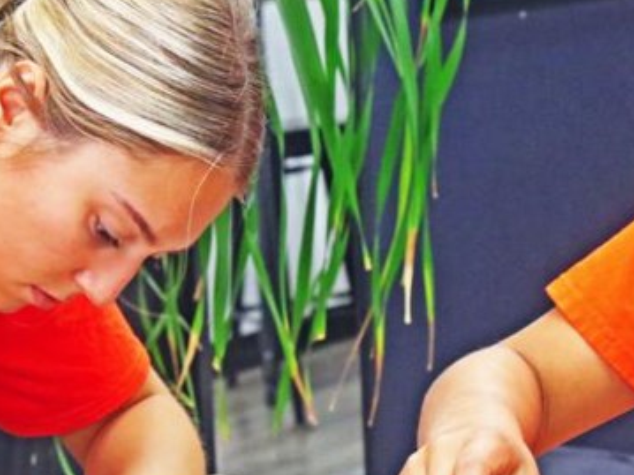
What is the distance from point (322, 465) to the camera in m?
3.09

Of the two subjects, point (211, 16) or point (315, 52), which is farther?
point (315, 52)

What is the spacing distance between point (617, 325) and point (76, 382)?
1.65ft

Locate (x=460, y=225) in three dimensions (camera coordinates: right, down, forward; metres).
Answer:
(0.22, -0.02, 3.12)

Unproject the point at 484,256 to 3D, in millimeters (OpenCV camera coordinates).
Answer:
(267, 31, 3168)

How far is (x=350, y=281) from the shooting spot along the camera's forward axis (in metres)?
3.03

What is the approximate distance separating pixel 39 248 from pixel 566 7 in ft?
5.69

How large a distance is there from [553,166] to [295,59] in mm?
1048

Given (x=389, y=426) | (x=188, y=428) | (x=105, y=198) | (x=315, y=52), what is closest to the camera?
(x=105, y=198)

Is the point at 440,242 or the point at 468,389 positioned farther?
the point at 440,242

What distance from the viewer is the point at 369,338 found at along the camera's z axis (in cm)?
306

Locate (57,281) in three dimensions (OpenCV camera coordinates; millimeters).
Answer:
(-205, 35, 1590)

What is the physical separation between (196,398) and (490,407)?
116 centimetres

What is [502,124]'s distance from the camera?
10.3 feet

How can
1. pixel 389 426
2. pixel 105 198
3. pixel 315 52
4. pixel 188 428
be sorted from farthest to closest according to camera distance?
pixel 389 426 > pixel 315 52 > pixel 188 428 > pixel 105 198

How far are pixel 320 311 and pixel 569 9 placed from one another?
3.34 feet

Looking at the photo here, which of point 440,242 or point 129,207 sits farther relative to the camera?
point 440,242

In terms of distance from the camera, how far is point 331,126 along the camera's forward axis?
7.50 ft

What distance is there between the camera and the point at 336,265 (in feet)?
7.62

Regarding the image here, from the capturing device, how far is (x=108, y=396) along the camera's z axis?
1.88m

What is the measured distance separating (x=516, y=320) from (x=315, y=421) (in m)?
0.54

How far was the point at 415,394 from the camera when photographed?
308 cm

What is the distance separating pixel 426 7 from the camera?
2.36 metres
